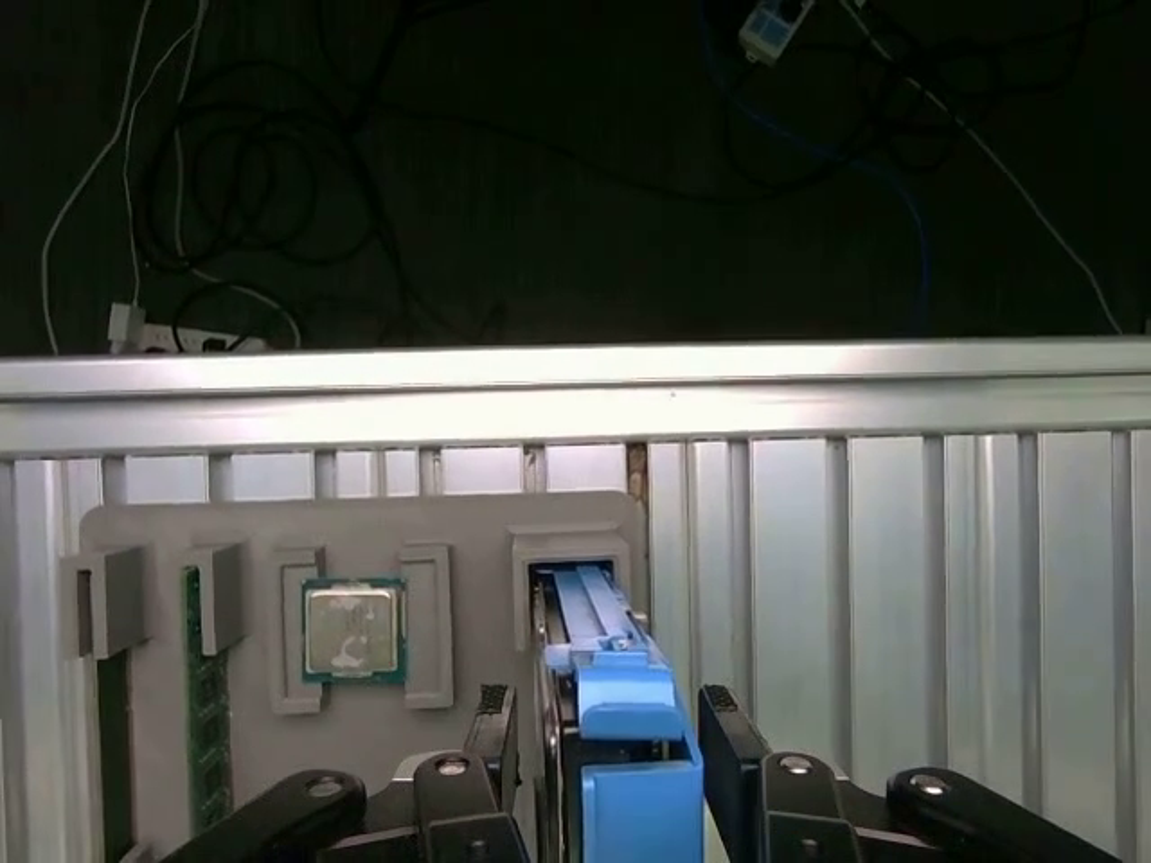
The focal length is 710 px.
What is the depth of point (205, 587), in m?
0.238
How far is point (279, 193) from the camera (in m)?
1.082
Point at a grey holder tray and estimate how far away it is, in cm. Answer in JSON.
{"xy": [164, 542], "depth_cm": 26.0}
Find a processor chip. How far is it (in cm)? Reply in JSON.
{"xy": [355, 630], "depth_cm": 25.2}
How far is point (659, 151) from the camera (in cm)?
110.9
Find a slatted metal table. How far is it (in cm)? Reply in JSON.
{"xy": [900, 542], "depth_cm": 28.3}
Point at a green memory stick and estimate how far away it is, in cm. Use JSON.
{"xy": [204, 703], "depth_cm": 24.3}
